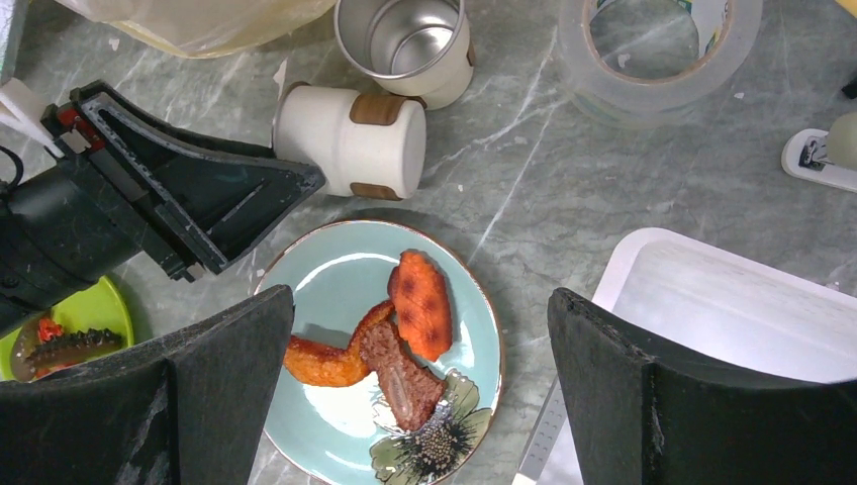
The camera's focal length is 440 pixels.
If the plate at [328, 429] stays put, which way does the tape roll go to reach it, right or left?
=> Left
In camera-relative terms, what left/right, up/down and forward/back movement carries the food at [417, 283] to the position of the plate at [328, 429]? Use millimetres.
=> Left: 69 millimetres, down: 115 millimetres, forward: 32 millimetres
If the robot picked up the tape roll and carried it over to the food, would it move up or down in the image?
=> Down
